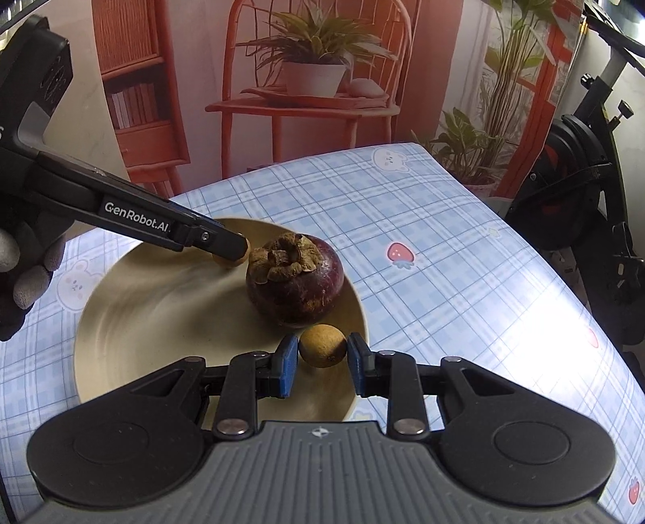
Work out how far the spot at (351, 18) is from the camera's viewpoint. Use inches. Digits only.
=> 18.9
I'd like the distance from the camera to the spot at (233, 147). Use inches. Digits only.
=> 27.5
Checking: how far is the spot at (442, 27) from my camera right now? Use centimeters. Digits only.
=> 48.2
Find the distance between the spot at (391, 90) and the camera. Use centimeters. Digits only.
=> 60.8
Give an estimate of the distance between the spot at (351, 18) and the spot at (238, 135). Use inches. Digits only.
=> 15.3
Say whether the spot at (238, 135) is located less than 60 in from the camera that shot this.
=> Yes
